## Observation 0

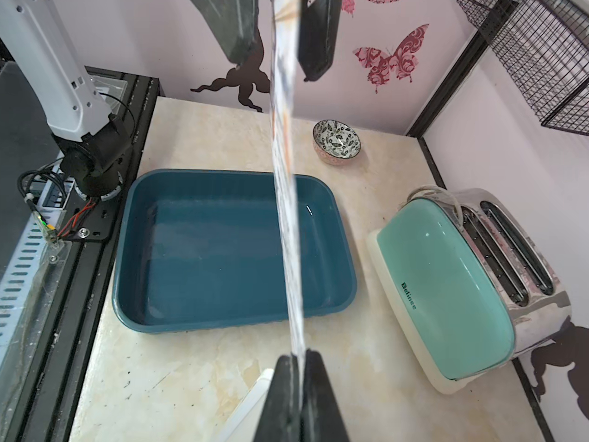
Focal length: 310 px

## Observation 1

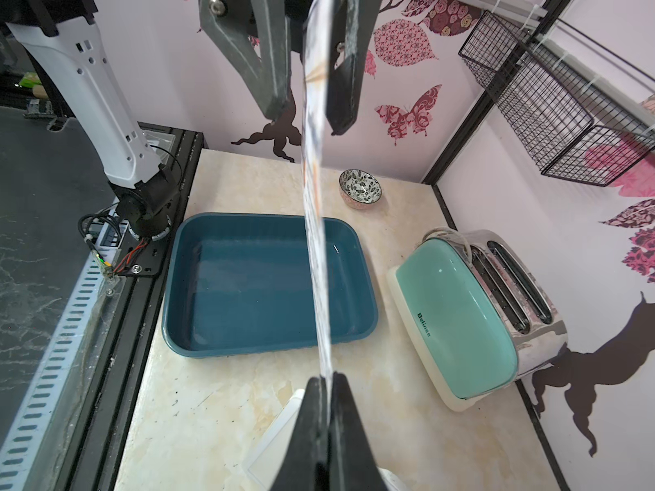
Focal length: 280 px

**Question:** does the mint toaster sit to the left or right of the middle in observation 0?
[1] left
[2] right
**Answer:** 2

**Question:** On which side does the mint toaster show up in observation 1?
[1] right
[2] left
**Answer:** 1

